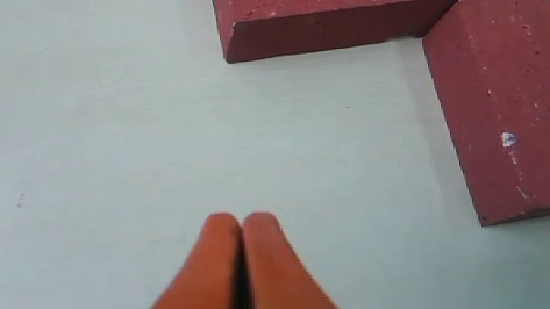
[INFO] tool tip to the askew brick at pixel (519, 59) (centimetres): 24.6
